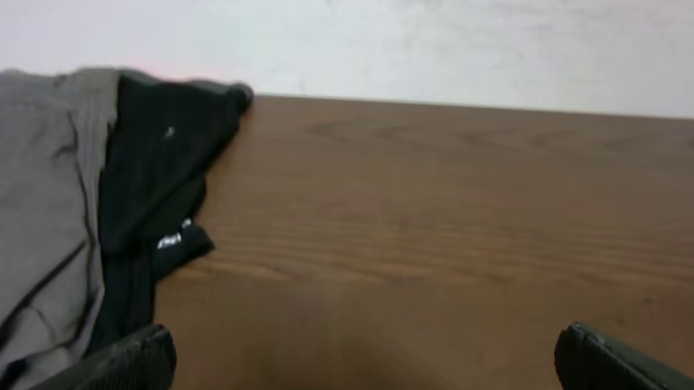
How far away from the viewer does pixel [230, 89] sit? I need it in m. approximately 0.541 meters
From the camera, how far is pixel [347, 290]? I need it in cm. approximately 31.0 centimeters
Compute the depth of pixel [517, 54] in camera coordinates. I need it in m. approximately 0.558 meters
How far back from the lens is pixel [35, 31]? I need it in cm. approximately 54.4 centimeters
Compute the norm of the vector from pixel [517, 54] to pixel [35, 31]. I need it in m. approximately 0.642 meters
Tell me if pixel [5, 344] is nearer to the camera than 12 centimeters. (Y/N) N
